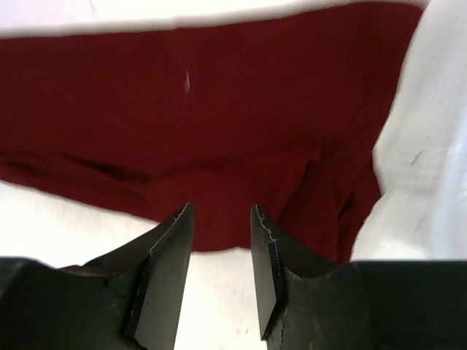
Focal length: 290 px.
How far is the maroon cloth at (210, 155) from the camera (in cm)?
31.6
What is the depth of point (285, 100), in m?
0.282
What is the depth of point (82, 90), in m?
0.360
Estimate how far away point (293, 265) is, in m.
0.072
